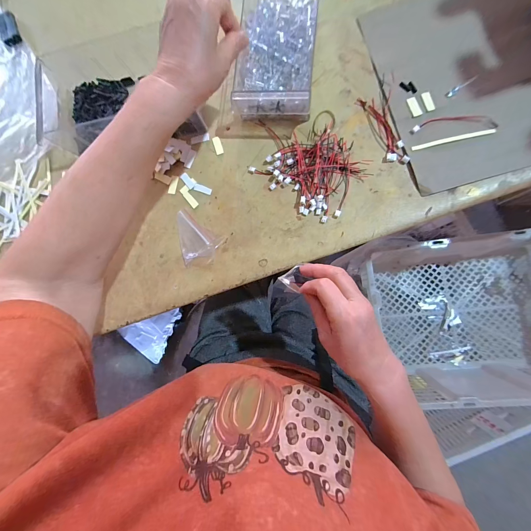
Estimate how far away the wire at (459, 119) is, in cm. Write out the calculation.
Opposite edges: (409, 131), (498, 125)
Physical span ≈ 11.5 cm
Apparent span = √((498 − 409)² + (131 − 125)²) = 89 px
Focal length ≈ 250 px
Distance from the camera = focal length × physical span / apparent span = 250 × 11.5 / 89 = 32.3 cm
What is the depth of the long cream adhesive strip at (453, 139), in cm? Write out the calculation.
Opposite edges: (411, 148), (496, 129)
Physical span ≈ 11.2 cm
Apparent span = √((496 − 411)² + (148 − 129)²) = 87 px
Distance from the camera = focal length × physical span / apparent span = 250 × 11.2 / 87 = 32.2 cm
